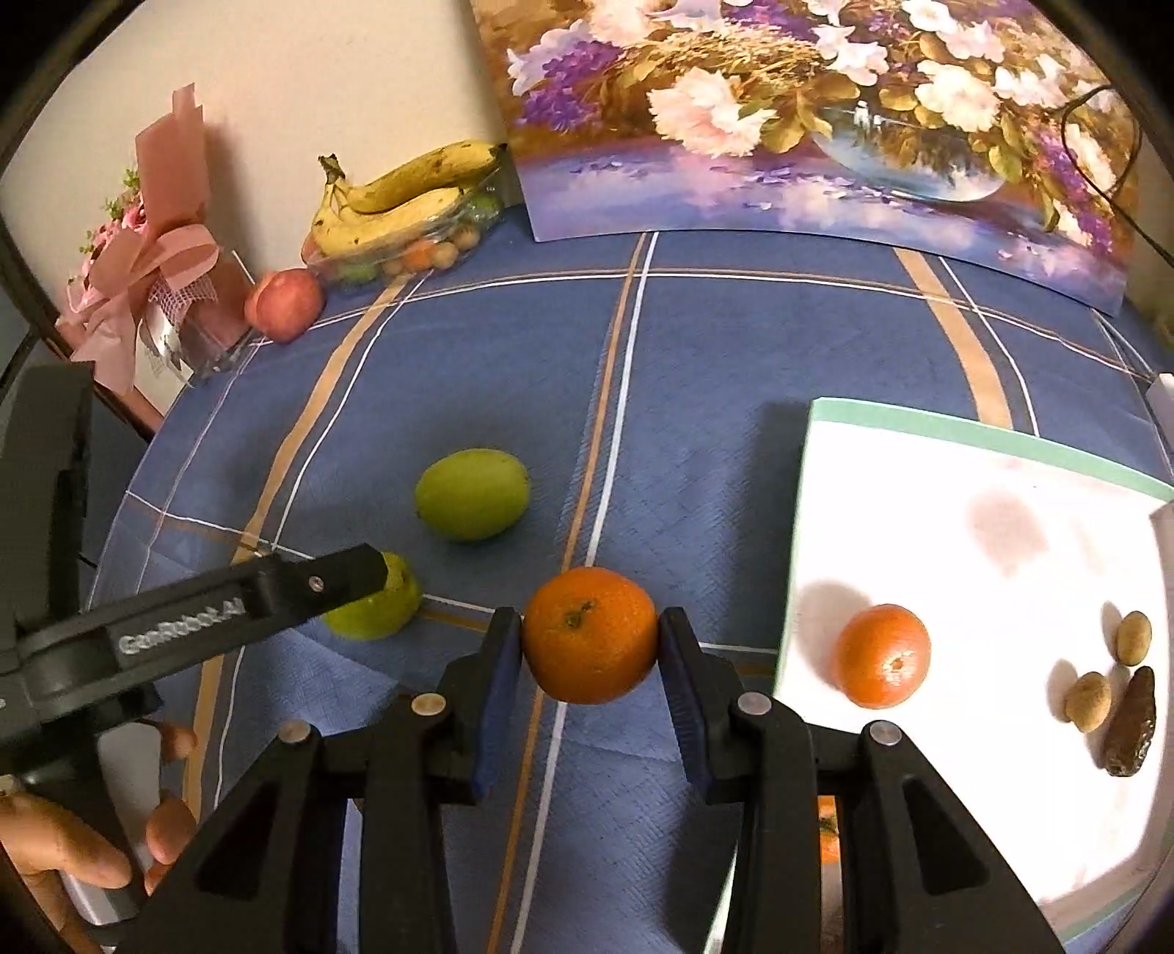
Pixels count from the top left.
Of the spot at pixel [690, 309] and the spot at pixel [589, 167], the spot at pixel [690, 309] is lower.
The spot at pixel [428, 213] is 51 mm above the work surface.
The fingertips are 39 mm off the work surface.
